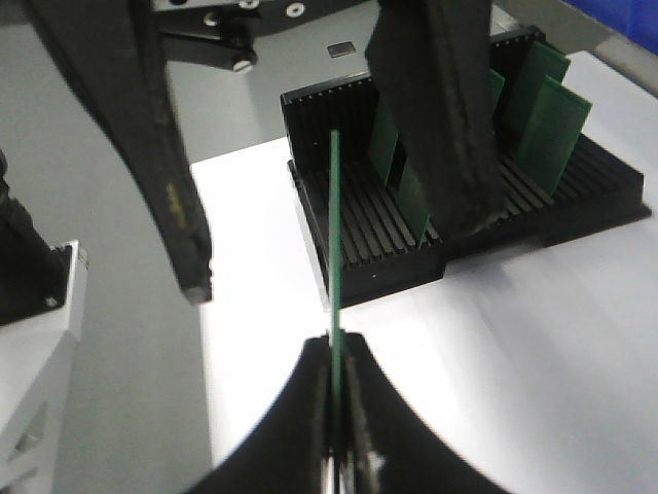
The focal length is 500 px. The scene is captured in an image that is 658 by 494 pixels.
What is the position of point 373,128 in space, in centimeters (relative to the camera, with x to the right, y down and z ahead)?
(4.6, -10.3, 48.7)

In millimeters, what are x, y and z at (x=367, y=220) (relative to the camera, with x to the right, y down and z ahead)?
(35, -12, 423)

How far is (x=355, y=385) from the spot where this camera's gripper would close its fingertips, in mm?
28

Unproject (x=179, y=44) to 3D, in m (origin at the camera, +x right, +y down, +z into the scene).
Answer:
(-0.049, -0.063, 0.169)

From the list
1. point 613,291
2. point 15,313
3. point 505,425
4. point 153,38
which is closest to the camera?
point 153,38

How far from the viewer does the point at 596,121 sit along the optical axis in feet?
1.683

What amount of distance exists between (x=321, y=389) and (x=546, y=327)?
31.6 cm

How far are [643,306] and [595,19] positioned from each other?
381mm

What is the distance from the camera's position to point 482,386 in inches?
13.33

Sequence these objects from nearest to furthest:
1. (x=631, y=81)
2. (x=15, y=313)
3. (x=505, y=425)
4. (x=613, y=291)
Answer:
(x=505, y=425)
(x=613, y=291)
(x=15, y=313)
(x=631, y=81)

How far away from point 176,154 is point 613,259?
0.392 metres

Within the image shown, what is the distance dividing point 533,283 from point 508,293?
0.070 feet

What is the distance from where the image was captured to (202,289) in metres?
0.100

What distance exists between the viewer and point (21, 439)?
0.369 metres

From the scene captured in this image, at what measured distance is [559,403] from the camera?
0.322 meters

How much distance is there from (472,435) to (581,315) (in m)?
0.122

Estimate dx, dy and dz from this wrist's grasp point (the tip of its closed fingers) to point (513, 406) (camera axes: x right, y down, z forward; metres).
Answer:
(0.117, 0.077, 0.209)

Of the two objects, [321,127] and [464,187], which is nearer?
[464,187]

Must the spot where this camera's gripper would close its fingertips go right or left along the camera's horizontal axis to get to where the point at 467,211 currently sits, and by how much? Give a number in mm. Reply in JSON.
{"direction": "right", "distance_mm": 24}

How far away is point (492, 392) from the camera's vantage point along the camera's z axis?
33.5 centimetres

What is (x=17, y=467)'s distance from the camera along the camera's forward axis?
1.170ft

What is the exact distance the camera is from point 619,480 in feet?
0.941

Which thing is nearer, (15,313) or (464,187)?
(464,187)

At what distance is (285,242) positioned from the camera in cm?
46.5

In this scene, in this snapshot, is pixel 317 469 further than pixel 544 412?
No

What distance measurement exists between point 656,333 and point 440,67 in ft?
1.110

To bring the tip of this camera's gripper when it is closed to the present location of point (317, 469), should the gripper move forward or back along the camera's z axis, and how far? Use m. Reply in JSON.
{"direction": "back", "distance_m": 0.051}
